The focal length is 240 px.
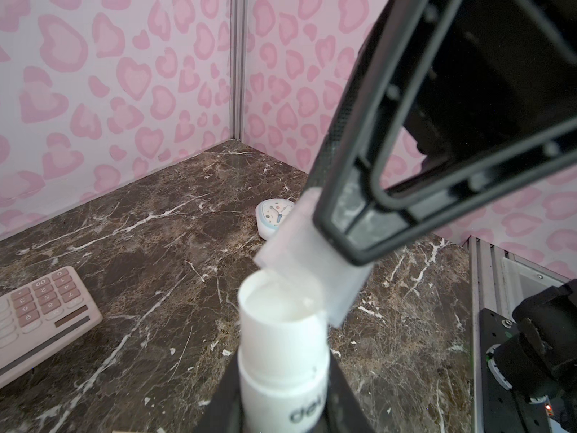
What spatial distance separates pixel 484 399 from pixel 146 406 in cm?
42.1

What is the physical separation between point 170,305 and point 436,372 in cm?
39.2

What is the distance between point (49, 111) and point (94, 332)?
35.6 cm

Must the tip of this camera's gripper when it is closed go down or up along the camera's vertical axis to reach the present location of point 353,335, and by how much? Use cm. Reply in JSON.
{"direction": "down", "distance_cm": 11.5}

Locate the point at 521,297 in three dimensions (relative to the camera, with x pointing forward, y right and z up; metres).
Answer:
(0.480, 0.449, -0.145)

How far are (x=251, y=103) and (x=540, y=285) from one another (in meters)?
0.819

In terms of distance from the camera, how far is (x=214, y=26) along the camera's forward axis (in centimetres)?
60.2

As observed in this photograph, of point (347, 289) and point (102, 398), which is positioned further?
point (102, 398)

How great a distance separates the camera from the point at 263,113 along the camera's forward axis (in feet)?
2.464

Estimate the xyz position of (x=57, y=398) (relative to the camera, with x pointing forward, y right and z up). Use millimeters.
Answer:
(256, -252, -185)

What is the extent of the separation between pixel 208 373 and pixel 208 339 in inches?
1.57

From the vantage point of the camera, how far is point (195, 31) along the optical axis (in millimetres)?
563

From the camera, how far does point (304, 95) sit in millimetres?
660

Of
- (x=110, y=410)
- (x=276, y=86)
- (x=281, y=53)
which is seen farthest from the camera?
(x=276, y=86)

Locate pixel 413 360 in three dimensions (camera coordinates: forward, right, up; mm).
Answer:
(354, 180, -194)

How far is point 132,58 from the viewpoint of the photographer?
475 millimetres

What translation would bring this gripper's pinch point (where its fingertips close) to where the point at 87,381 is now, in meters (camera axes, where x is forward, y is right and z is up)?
(0.177, -0.226, -0.126)

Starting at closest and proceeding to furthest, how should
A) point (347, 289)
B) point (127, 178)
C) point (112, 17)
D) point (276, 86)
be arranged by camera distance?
point (347, 289), point (112, 17), point (127, 178), point (276, 86)

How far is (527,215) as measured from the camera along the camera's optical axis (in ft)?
1.749

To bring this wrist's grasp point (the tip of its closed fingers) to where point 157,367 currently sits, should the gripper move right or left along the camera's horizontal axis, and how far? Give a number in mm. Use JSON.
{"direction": "left", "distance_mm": 158}

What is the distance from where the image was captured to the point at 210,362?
0.307m

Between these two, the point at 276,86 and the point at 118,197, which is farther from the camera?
the point at 276,86

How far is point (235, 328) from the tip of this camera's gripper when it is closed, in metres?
0.277

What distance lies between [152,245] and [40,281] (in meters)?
0.146

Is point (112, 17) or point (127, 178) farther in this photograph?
point (127, 178)

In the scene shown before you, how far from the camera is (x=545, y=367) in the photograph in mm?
284

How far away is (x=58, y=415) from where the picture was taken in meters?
0.246
